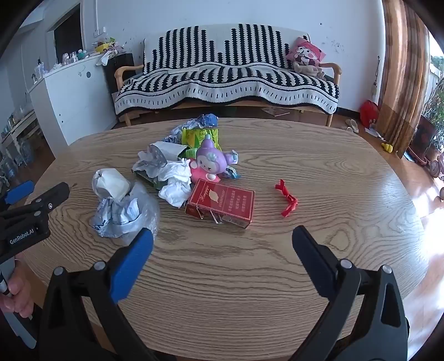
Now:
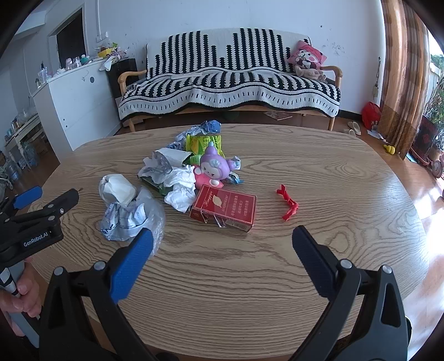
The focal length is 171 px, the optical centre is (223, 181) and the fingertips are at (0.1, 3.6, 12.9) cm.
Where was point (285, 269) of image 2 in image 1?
[284, 267]
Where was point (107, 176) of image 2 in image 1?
[100, 170]
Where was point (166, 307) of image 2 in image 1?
[161, 307]
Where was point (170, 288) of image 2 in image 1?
[165, 288]
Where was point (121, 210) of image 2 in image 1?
[113, 205]
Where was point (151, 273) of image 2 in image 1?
[146, 271]
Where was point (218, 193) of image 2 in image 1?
[215, 188]
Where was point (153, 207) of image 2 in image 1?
[147, 202]
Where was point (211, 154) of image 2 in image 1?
[208, 148]
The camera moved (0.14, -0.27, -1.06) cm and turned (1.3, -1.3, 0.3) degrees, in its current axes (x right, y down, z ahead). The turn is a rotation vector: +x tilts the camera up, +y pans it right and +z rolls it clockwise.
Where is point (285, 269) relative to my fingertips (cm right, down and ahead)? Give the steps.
Match in image 1: (284, 267)
Lens distortion: too large to triangulate
Estimated depth ≈ 19.4 cm
Right of the camera ≈ 8.2 cm
Down from the camera ≈ 11.6 cm
Offset = (right, down, depth) − fingertips = (8.2, 11.6, 19.4) − (0.1, 3.6, 12.9) = (8.1, 8.0, 6.5) cm
Between the fingers? no
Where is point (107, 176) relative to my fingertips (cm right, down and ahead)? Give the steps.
Match in image 1: (100, 170)
Lens distortion: too large to triangulate
Estimated depth ≈ 26.3 cm
Right of the camera ≈ -21.4 cm
Down from the camera ≈ -1.0 cm
Offset = (right, down, depth) − fingertips = (-21.4, -1.0, 26.3) − (0.1, 3.6, 12.9) = (-21.5, -4.6, 13.4) cm
Between the fingers? no
